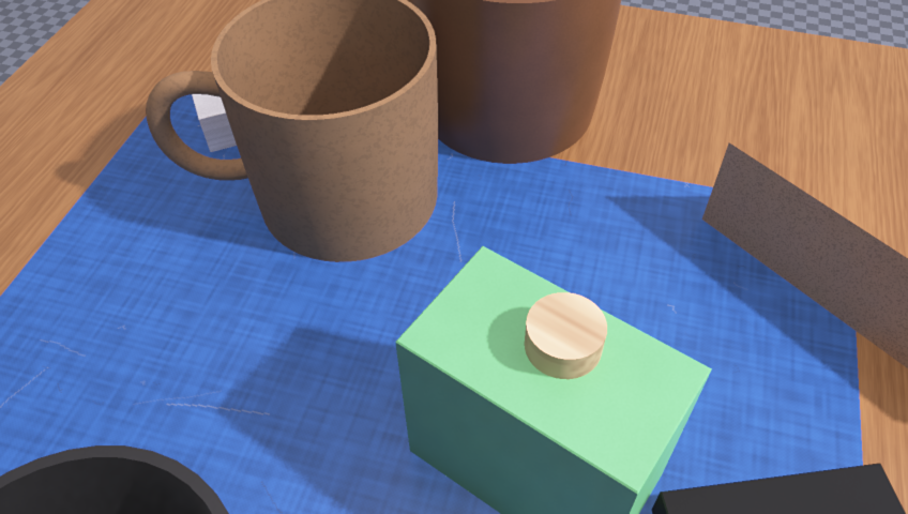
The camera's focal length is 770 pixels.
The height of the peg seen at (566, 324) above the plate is 1.1 cm.
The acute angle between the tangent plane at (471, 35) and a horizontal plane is 89 degrees.
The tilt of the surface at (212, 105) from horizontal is 0 degrees.
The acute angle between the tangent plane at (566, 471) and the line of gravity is 0 degrees.
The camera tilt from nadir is 39 degrees.
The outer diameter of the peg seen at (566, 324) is 2.4 cm.
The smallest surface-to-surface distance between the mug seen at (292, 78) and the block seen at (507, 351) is 7.1 cm.
